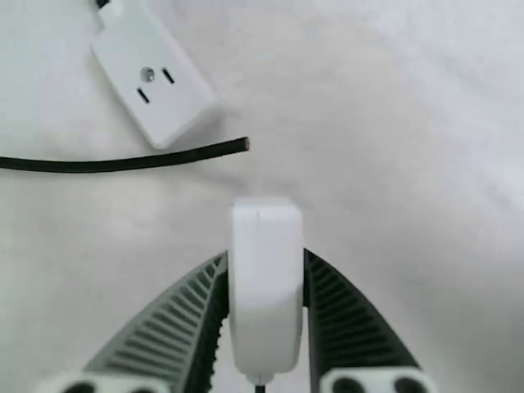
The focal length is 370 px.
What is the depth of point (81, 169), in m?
0.150
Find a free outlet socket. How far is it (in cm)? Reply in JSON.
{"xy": [151, 81], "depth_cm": 13.8}
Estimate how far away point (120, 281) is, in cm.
16.3
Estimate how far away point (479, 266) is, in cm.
15.2
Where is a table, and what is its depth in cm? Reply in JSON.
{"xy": [426, 124], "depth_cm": 13.8}
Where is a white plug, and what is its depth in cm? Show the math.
Pixel: (264, 237)
Edge pixels: (228, 292), (302, 292)
Apparent span = 302 − 228 = 74 px
Actual span ≈ 2.2 cm
Distance = focal length × actual span / apparent span = 370 × 2.2 / 74 = 11.0 cm
